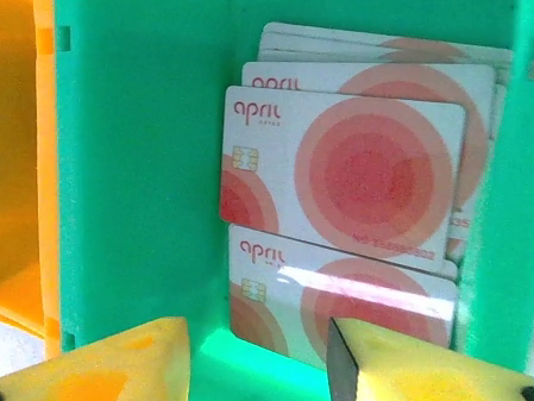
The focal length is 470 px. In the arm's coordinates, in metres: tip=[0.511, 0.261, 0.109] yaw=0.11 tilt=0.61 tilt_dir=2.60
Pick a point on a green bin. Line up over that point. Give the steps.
Green bin: pixel (138, 22)
Spot straight below the gripper: (369, 246)
Gap right in the picture: about -0.056 m
Gap up in the picture: about 0.074 m
Picture right, in the arm's axes = (cos(yaw), sin(yaw)) = (cos(0.11), sin(0.11)) = (0.994, 0.110)
Picture up, in the arm's axes = (-sin(yaw), cos(yaw)) = (-0.110, 0.994)
Move = gap right * picture right + gap up * picture up = -0.056 * (0.994, 0.110) + 0.074 * (-0.110, 0.994) = (-0.064, 0.067) m
Goal = tip + move = (0.511, 0.261) + (-0.064, 0.067) = (0.447, 0.328) m
Length of the move = sqrt((-0.064)^2 + 0.067^2) = 0.093 m
Lined up before the move (within 0.02 m)? 0.093 >= 0.02, so no
